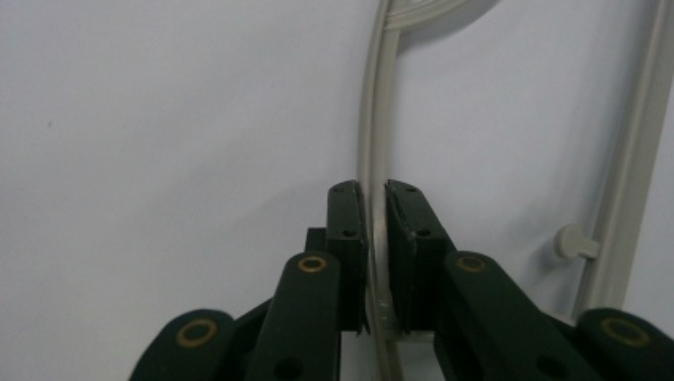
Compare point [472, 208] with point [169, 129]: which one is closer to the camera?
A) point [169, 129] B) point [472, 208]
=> B) point [472, 208]
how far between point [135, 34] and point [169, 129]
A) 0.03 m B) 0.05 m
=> B) 0.05 m
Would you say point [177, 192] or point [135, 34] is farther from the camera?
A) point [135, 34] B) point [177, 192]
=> A) point [135, 34]
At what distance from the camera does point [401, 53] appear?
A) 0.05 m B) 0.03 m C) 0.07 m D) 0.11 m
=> D) 0.11 m
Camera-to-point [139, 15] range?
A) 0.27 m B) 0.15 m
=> B) 0.15 m
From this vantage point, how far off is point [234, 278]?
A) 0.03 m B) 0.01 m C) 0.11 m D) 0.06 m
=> C) 0.11 m
